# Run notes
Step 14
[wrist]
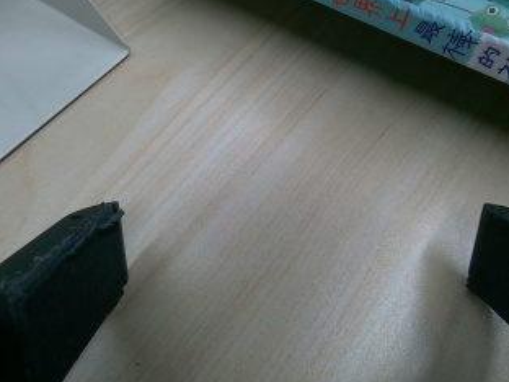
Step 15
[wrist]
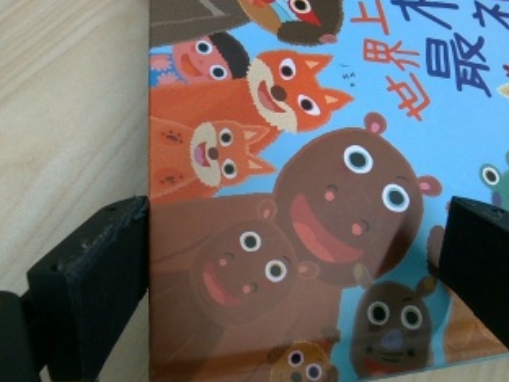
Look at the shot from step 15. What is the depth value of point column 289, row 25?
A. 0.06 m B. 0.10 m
B. 0.10 m
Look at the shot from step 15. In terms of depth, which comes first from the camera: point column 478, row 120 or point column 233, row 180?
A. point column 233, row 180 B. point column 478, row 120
A. point column 233, row 180
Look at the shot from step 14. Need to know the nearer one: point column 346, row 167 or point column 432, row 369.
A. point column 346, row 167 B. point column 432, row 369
B. point column 432, row 369
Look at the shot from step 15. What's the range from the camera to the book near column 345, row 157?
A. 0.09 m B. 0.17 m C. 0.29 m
A. 0.09 m
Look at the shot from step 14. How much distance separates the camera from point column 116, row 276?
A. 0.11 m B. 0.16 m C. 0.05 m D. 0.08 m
D. 0.08 m
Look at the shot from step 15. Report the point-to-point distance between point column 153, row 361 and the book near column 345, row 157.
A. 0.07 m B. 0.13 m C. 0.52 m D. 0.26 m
A. 0.07 m
